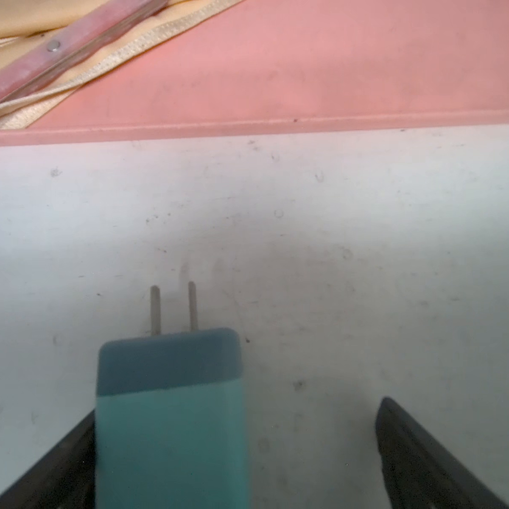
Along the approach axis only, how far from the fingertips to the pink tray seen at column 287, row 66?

99 mm

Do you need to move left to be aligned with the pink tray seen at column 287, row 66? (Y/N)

N

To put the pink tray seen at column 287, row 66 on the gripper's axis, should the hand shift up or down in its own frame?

up

